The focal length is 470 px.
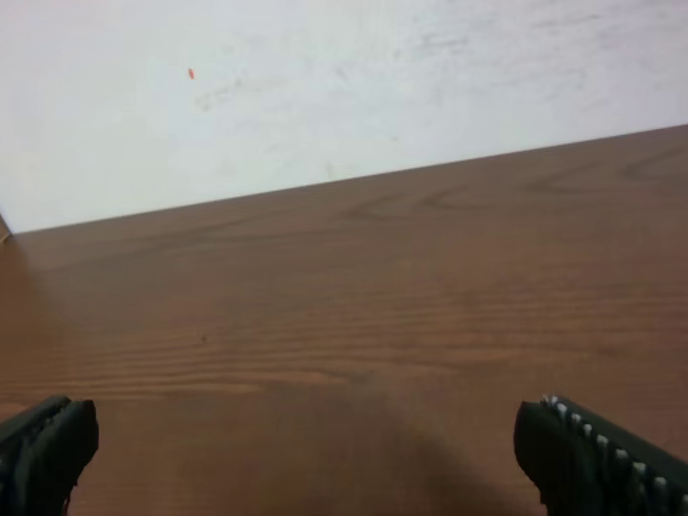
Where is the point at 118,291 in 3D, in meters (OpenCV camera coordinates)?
(-0.237, 0.035, 0.471)

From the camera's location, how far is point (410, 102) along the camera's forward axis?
22.03 inches

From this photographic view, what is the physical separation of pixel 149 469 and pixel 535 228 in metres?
0.38

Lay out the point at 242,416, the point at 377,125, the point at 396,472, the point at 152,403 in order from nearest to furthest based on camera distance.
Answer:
1. the point at 396,472
2. the point at 242,416
3. the point at 152,403
4. the point at 377,125

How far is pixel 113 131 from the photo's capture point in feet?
1.87

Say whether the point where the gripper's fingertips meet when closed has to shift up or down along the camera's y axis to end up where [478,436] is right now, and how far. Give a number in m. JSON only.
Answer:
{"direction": "down", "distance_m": 0.069}

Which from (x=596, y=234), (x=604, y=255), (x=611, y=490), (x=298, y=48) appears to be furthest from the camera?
(x=298, y=48)

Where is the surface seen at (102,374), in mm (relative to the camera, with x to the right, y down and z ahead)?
(-197, 95, 364)

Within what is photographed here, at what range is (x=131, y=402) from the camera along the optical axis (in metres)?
0.34

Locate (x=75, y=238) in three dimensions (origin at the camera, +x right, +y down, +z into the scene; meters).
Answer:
(-0.366, -0.026, 0.605)

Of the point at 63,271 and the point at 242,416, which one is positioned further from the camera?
the point at 63,271

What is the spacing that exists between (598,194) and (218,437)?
0.42 m

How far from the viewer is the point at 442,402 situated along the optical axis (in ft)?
0.97

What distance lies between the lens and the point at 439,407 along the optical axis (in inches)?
11.54

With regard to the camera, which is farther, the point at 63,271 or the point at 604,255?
the point at 63,271

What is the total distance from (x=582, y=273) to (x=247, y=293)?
11.14 inches

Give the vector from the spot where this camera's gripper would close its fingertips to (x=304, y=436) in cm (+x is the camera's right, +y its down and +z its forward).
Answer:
(-1.7, 7.7, 19.3)

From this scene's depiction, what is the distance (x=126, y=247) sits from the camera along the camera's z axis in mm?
553

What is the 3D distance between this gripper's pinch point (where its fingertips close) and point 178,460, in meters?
0.23

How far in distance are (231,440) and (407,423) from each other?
0.368 ft

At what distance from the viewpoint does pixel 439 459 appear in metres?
0.26

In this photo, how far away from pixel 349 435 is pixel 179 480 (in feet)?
0.35

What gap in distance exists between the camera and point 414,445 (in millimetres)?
273

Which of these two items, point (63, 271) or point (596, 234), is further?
point (63, 271)

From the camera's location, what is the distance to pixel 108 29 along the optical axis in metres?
0.51

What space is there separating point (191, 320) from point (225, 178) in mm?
259

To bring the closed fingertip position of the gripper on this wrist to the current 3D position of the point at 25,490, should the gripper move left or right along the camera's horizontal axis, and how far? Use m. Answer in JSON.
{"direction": "left", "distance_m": 0.047}
